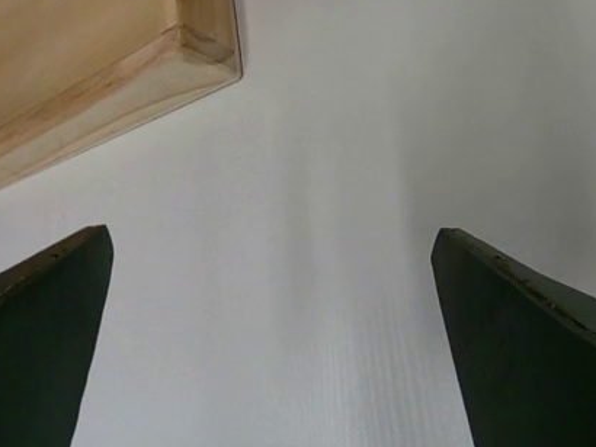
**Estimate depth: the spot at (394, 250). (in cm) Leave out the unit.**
28.8

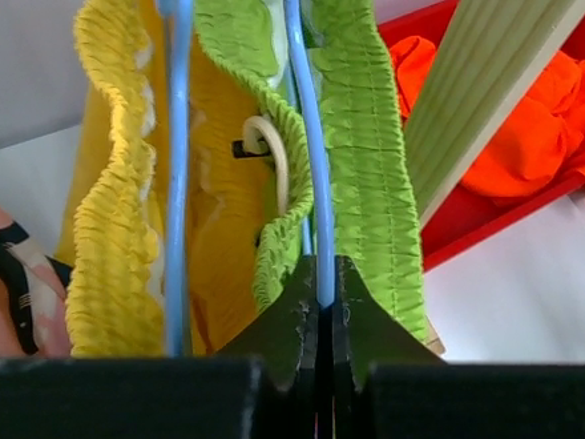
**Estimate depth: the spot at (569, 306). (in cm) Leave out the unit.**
58.3

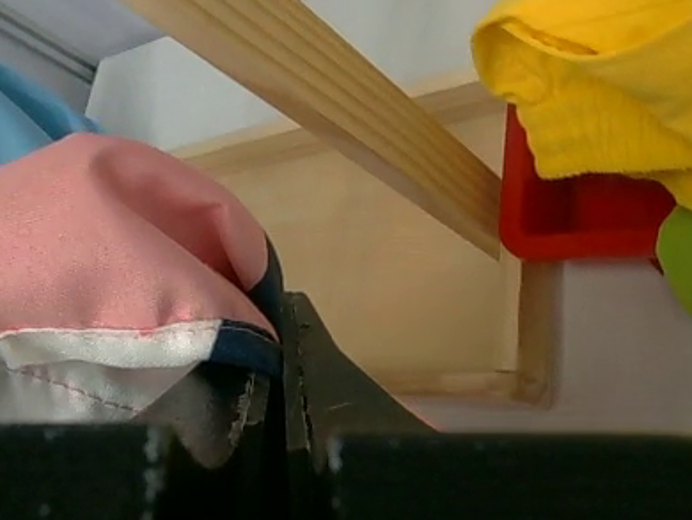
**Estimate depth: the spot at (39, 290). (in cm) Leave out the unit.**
10.7

